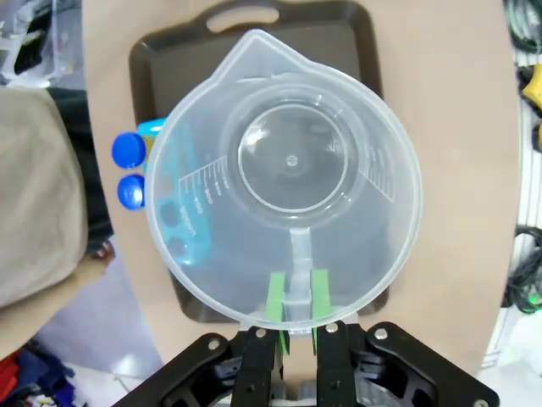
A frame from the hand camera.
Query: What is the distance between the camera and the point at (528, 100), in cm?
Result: 40.9
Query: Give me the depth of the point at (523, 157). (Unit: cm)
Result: 44.3
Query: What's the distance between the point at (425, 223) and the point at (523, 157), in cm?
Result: 31.1
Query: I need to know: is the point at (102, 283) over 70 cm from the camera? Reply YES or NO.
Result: YES
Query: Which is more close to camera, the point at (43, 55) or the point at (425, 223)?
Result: point at (425, 223)
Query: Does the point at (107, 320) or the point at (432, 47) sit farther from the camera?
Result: point at (107, 320)
